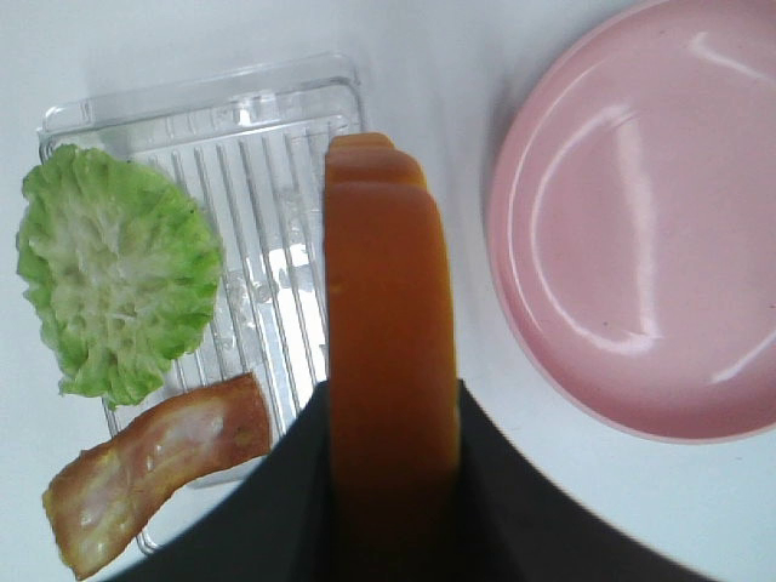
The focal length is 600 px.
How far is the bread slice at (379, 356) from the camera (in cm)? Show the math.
Real size: about 1.8 cm
Edge pixels: (329, 358), (455, 355)
Size in pixels = sqrt((455 - 329)^2 + (358 - 355)^2) = 126 px
Distance from the camera = focal length * real size / size in pixels = 600 * 1.8 / 126 = 8.6 cm
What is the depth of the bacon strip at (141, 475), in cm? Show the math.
Real size: about 10.7 cm
Edge pixels: (54, 537), (261, 392)
Size in pixels = sqrt((261 - 54)^2 + (537 - 392)^2) = 253 px
Distance from the camera = focal length * real size / size in pixels = 600 * 10.7 / 253 = 25.4 cm
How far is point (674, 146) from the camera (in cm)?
30.0
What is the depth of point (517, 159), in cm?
28.9
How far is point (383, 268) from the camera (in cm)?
8.1
